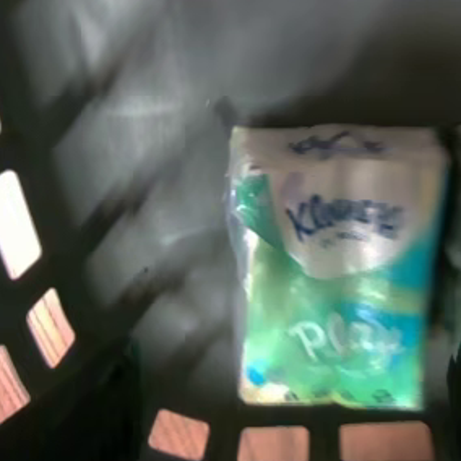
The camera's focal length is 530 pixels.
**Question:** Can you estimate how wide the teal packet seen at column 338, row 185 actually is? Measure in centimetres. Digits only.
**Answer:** 4.7

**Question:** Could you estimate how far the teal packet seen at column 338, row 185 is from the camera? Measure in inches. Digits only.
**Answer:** 4.8

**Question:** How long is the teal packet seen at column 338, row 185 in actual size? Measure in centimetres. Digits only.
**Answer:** 7.2

